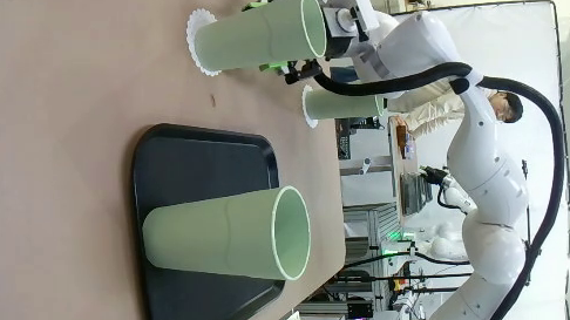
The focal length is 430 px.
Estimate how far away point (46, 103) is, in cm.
29.0
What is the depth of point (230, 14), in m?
0.609
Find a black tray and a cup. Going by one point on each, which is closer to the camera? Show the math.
Black tray: pixel (182, 164), depth ≈ 48.7 cm
Cup: pixel (255, 233), depth ≈ 35.3 cm
Depths: 35.3 < 48.7
Closer to the camera: cup
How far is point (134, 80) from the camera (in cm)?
40.6
